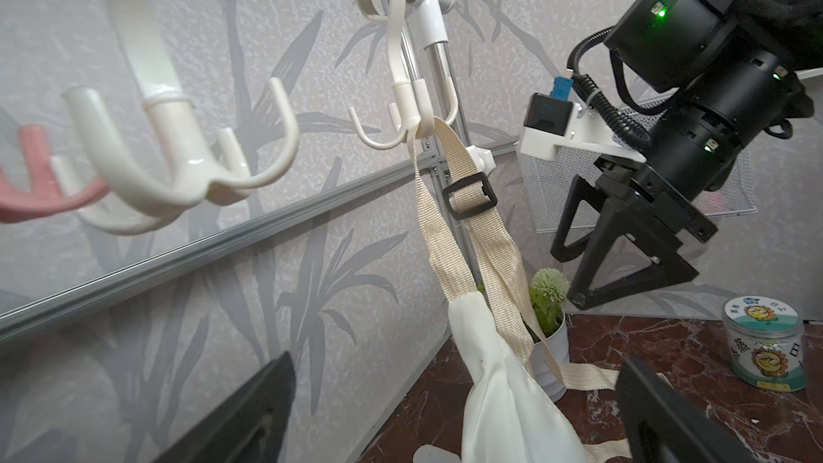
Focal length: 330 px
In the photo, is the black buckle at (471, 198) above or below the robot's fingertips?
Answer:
The black buckle at (471, 198) appears above the robot's fingertips in the photo.
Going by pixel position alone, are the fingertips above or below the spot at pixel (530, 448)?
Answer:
In the frame, the fingertips are above the spot at pixel (530, 448).
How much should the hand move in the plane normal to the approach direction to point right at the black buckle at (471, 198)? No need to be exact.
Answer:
It's 1 centimetre to the right and 3 centimetres down.
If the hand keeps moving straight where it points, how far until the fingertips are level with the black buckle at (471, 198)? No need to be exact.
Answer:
The black buckle at (471, 198) is 15 centimetres ahead.
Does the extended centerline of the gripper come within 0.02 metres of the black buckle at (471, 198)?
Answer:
no
